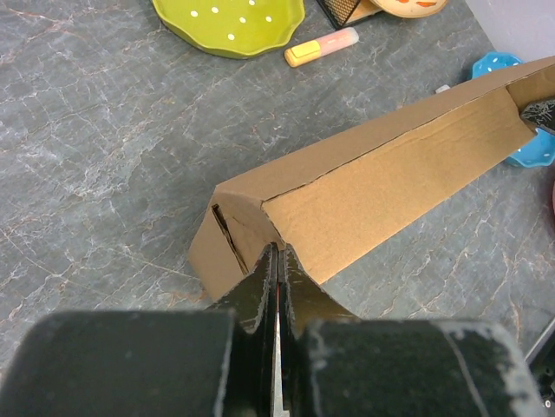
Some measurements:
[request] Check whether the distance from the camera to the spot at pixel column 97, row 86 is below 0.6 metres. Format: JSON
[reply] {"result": true}
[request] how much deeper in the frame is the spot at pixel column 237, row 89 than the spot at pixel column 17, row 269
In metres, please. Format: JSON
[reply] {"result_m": 0.110}
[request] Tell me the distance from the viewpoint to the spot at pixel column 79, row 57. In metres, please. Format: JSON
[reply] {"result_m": 0.338}
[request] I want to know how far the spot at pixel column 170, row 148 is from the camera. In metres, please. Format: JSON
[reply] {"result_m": 0.349}
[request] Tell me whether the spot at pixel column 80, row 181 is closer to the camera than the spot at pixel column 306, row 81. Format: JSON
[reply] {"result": true}
